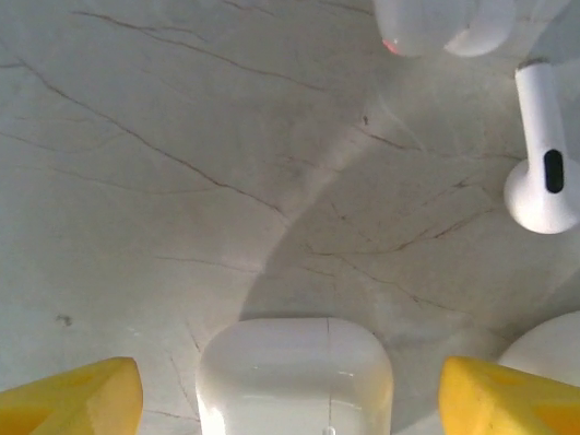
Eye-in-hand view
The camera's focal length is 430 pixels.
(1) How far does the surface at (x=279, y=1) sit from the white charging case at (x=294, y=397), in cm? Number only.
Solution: 7.6
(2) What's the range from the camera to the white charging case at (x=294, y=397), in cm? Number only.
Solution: 8.6
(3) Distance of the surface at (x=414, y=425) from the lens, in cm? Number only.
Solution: 11.7
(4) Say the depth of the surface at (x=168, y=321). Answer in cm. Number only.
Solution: 10.6
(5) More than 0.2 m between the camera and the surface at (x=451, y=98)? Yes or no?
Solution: no
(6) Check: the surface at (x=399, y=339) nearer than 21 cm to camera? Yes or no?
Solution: yes
